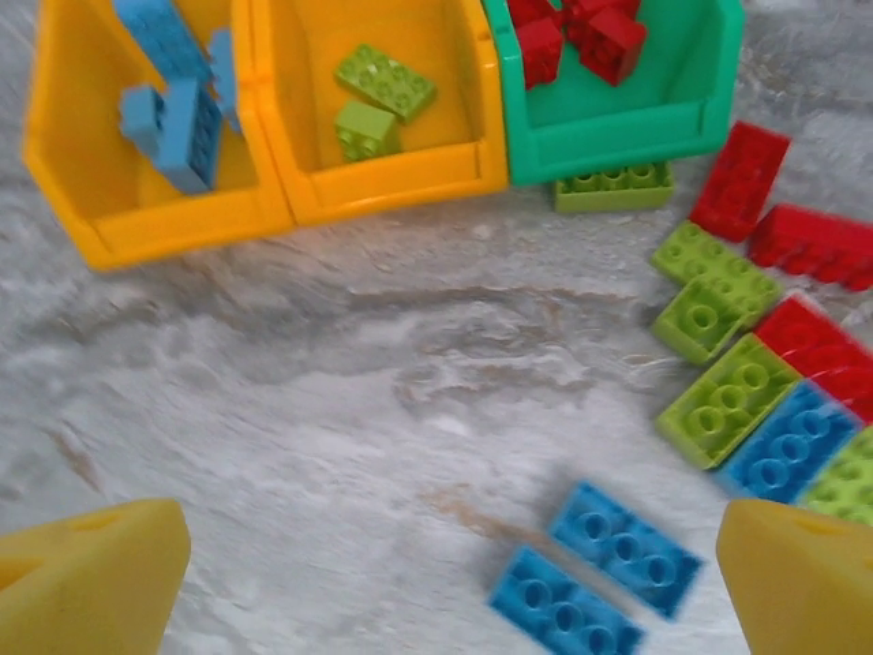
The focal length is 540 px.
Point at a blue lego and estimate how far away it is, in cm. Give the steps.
Pixel: (156, 26)
Edge pixels: (143, 51), (186, 25)
Size in pixels = sqrt((186 - 143)^2 + (51 - 25)^2) = 50 px
True size: about 3.2 cm
Depth = focal length * true size / size in pixels = 540 * 3.2 / 50 = 34.6 cm
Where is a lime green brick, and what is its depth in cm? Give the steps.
Pixel: (719, 410)
Edge pixels: (680, 449), (775, 355)
Size in pixels = sqrt((775 - 680)^2 + (449 - 355)^2) = 134 px
True size: about 6.7 cm
Depth = focal length * true size / size in pixels = 540 * 6.7 / 134 = 27.0 cm
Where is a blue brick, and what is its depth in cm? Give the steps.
Pixel: (604, 532)
Edge pixels: (608, 575), (645, 523)
Size in pixels = sqrt((645 - 608)^2 + (575 - 523)^2) = 64 px
True size: about 2.9 cm
Depth = focal length * true size / size in pixels = 540 * 2.9 / 64 = 24.5 cm
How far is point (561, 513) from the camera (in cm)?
24.5
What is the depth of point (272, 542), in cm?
27.3
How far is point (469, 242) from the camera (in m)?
0.318
